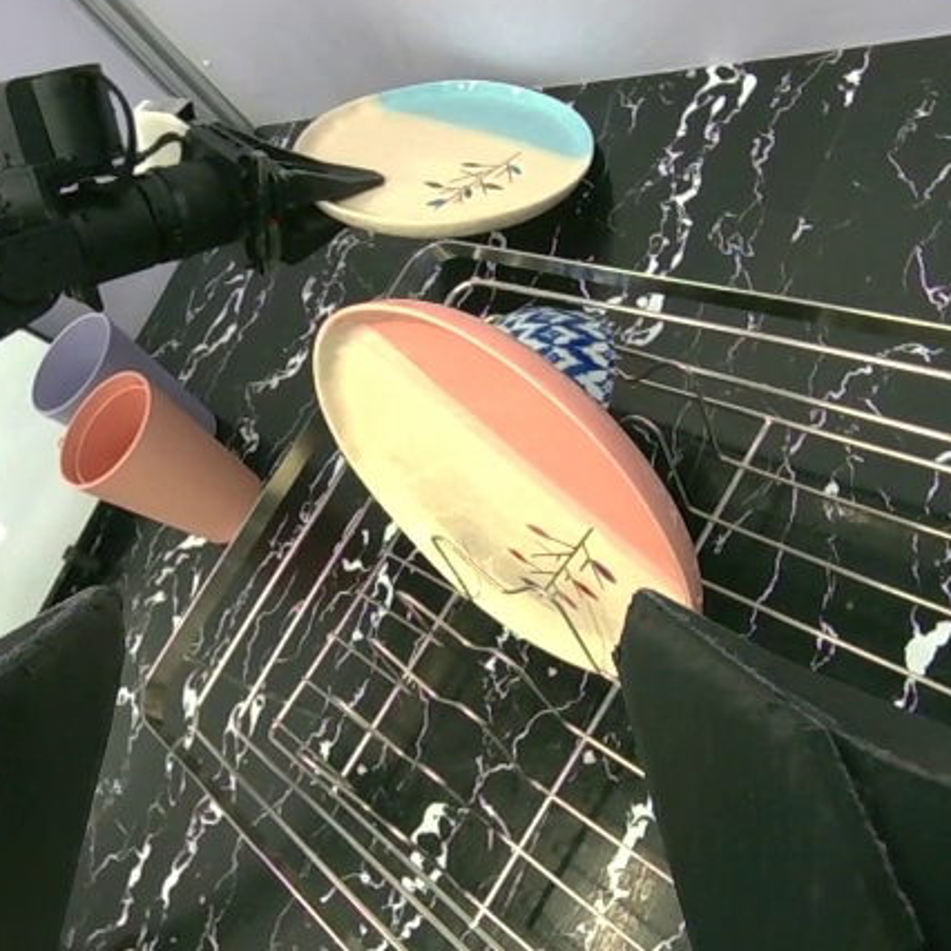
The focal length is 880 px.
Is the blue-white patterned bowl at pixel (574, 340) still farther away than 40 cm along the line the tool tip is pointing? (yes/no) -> no
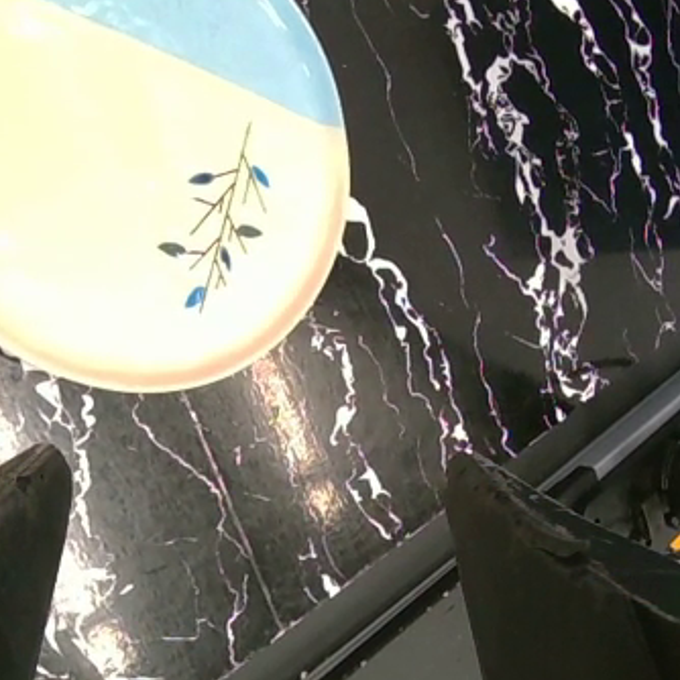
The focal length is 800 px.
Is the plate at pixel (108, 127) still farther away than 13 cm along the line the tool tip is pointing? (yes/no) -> yes
